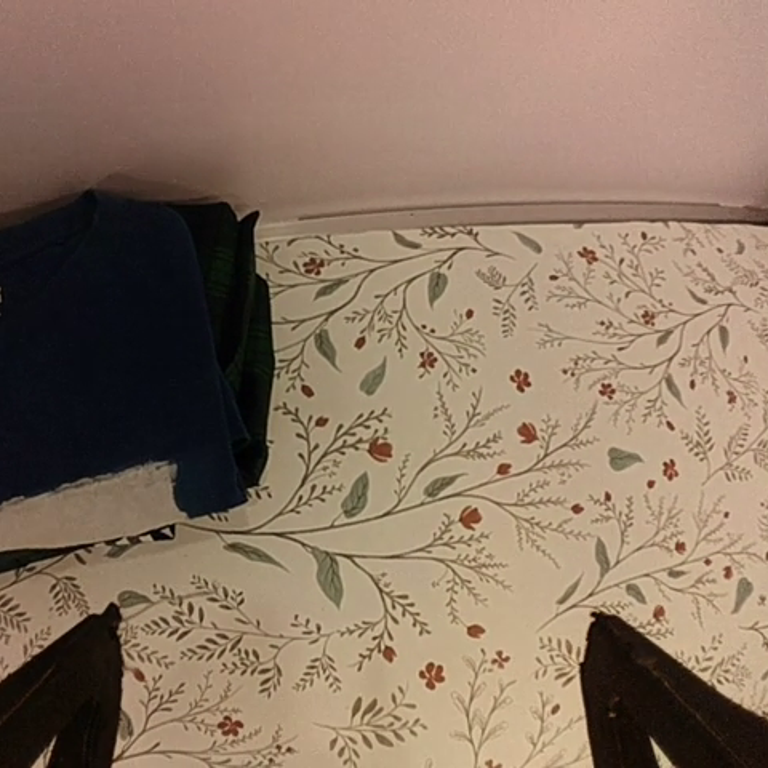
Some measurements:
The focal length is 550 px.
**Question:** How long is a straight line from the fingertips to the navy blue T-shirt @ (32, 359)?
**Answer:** roughly 24.2 centimetres

